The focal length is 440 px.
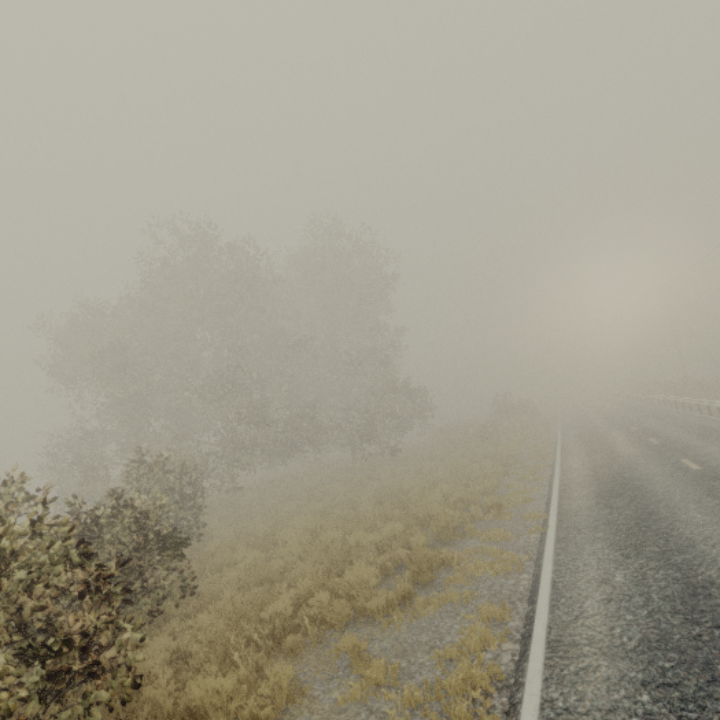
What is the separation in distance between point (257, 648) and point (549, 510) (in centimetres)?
783

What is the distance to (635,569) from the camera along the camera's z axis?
23.1 feet

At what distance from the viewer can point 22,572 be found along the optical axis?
4672 millimetres

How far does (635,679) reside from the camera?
459cm

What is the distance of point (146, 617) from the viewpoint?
822 cm

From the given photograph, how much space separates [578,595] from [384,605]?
2.95 metres

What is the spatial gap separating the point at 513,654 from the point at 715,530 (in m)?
4.85

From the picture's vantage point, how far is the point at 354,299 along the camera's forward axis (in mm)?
30938

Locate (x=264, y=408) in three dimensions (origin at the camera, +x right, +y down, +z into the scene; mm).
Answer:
(-5971, 2943, 26783)

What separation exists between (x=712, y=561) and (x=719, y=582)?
2.47 feet

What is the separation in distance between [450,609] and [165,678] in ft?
14.2

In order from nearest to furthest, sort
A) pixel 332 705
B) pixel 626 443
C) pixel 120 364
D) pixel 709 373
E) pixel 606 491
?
pixel 332 705, pixel 606 491, pixel 626 443, pixel 120 364, pixel 709 373

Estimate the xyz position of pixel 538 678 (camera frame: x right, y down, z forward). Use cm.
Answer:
(192, 345, 495)

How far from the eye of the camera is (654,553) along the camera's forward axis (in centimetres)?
749

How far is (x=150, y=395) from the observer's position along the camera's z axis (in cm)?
2478

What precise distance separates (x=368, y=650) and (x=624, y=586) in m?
3.81

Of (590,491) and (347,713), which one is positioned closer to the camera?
(347,713)

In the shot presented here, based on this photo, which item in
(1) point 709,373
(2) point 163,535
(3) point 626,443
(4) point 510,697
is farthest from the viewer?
(1) point 709,373

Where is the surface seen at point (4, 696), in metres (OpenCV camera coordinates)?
(-3.38, 3.19, 4.10)

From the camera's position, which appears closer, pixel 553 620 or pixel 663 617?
pixel 663 617

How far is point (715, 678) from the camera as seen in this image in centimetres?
438

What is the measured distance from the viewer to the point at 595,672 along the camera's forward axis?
190 inches

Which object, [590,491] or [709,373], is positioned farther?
[709,373]
